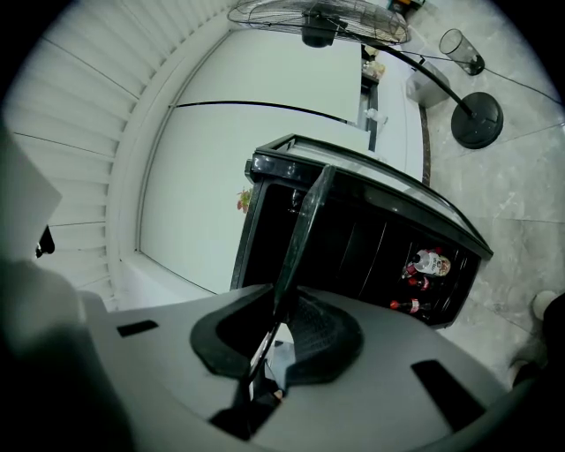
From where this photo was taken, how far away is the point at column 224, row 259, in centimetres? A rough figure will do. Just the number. 103
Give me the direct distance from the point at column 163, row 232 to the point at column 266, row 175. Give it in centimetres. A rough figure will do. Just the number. 144
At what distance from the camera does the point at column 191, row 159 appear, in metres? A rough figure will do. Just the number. 1.00
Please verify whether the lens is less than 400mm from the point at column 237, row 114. nope
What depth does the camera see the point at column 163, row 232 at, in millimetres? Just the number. 1084
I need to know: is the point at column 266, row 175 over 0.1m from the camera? yep
